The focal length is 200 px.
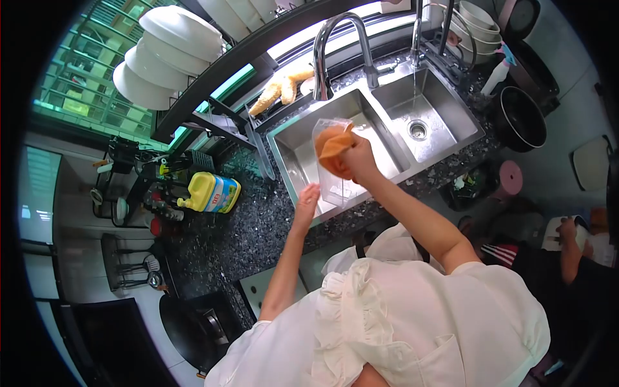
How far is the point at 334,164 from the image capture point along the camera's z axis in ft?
1.364

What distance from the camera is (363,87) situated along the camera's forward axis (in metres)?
0.685

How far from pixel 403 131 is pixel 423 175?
33.4cm

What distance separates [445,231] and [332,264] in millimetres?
321

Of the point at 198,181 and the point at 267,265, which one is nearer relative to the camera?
the point at 198,181

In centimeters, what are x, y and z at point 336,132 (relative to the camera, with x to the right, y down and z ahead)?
(2.9, -13.2, 37.8)

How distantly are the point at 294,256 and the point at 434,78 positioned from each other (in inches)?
34.09

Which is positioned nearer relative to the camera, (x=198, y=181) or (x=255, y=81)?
(x=198, y=181)

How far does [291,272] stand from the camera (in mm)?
460

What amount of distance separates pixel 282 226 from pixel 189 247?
0.636 meters

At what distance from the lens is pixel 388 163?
2.690 ft

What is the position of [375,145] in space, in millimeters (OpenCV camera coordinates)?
(244, -245, 848)

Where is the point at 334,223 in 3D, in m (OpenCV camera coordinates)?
(0.042, 0.083, 0.666)

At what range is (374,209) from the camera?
0.637 metres

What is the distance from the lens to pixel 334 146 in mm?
377

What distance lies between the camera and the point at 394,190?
1.169 ft

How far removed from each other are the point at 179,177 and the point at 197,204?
23.4cm

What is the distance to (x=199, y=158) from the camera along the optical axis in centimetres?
68.0

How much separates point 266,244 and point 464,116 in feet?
3.088

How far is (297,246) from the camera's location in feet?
1.641
